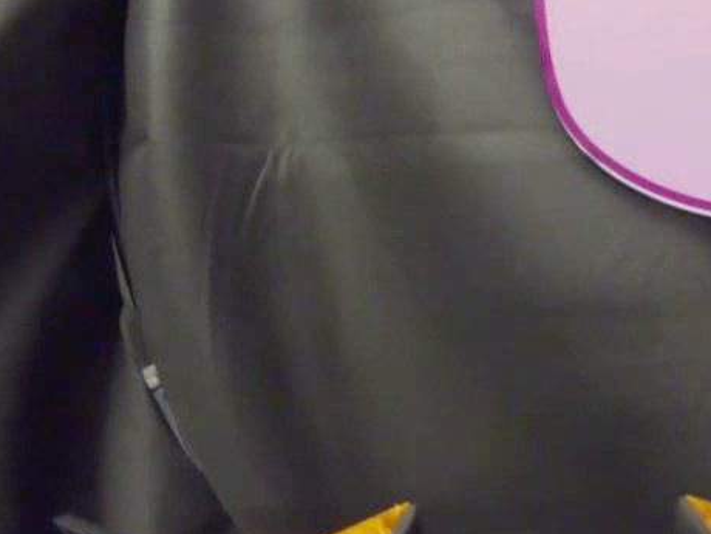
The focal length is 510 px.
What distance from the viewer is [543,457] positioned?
27.2cm

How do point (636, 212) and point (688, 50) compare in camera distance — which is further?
point (636, 212)

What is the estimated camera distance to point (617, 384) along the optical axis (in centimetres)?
25.4

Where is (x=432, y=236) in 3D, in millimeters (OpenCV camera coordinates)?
(41, -19, 274)

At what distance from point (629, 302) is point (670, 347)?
0.040 metres

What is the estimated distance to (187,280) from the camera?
0.289 metres

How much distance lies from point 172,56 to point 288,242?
0.148m

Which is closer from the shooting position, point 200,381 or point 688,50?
point 688,50

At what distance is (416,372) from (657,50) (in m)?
0.243

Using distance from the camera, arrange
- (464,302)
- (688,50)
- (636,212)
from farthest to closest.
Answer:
(464,302) > (636,212) > (688,50)

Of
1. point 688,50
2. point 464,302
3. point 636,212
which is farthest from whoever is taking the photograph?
point 464,302

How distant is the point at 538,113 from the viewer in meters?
0.236

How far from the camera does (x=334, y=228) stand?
0.924 ft

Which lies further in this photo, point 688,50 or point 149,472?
point 149,472

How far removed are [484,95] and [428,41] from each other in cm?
4.6

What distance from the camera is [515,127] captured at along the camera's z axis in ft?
0.797

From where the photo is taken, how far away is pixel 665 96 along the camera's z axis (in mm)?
201

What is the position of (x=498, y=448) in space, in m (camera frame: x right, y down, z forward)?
(0.081, 0.127, 0.281)

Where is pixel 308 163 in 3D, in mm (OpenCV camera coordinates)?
(-29, -64, 274)

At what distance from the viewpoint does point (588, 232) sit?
0.243m

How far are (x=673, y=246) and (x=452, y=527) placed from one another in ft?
0.795

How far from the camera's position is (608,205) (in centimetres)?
23.4

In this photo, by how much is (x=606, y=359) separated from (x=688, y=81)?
7.18 inches
